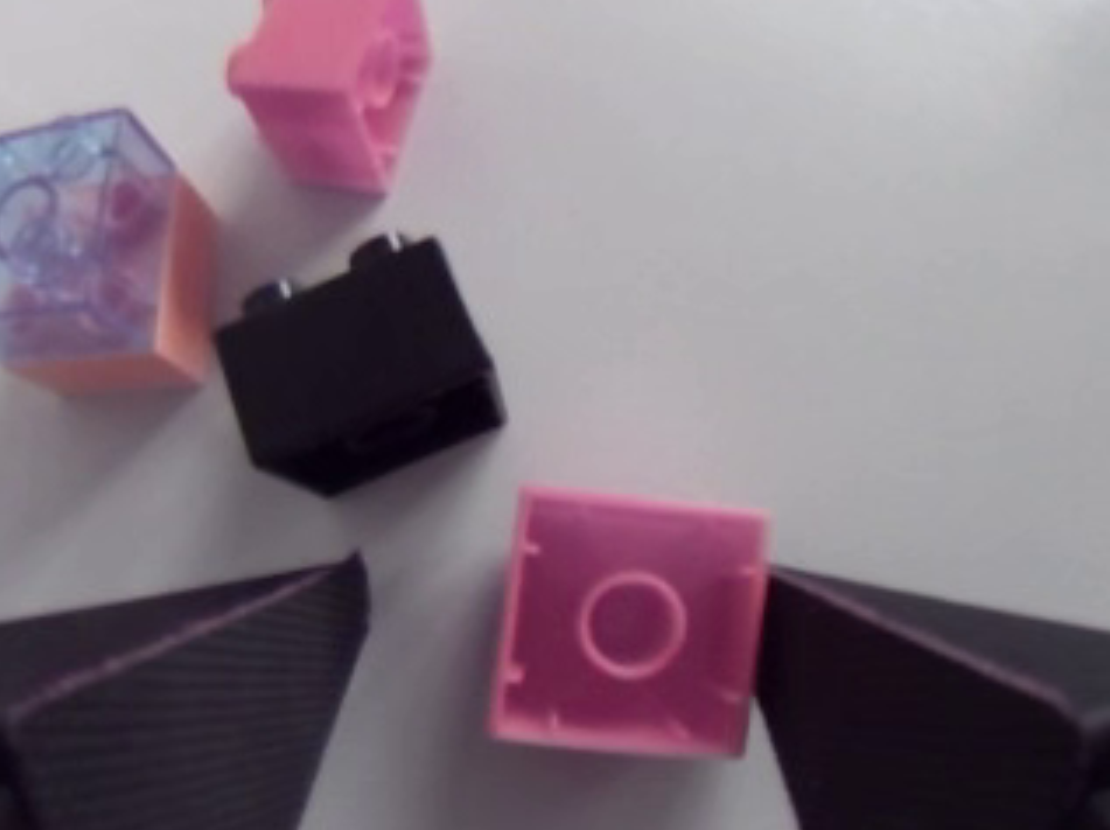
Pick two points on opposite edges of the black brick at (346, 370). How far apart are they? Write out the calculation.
Real span ≈ 3.0 cm
Edge pixels: (240, 415), (469, 319)
Span in the image = √((469 - 240)² + (415 - 319)²) = 248 px
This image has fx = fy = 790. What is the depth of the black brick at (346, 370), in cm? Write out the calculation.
Depth = focal length × real span / span in the image = 790 × 3.0 / 248 = 9.6 cm
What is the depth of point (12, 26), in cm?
14.8
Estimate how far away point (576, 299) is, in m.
0.128
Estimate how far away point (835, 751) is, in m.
0.069
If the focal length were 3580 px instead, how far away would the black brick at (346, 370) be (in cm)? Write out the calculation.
Depth = focal length × real span / span in the image = 3580 × 3.0 / 248 = 43.3 cm
